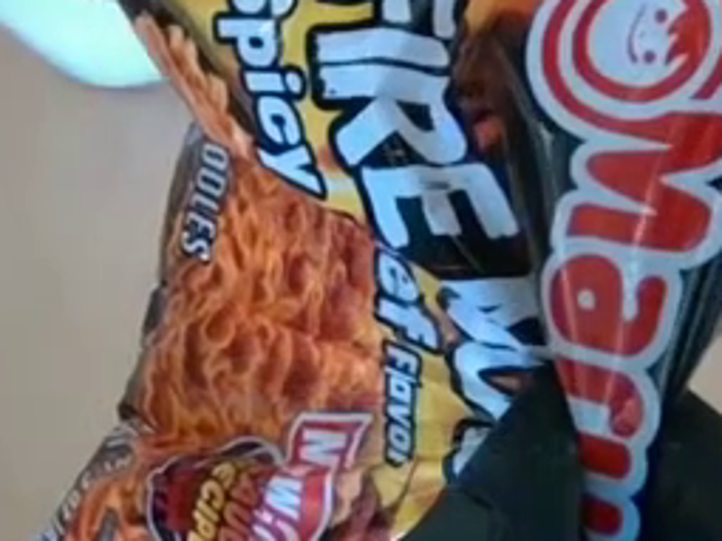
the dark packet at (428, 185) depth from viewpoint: 4in
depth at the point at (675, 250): 3in
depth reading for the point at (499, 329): 4in
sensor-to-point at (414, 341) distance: 4in
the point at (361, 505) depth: 4in
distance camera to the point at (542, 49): 3in
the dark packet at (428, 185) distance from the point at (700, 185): 1in
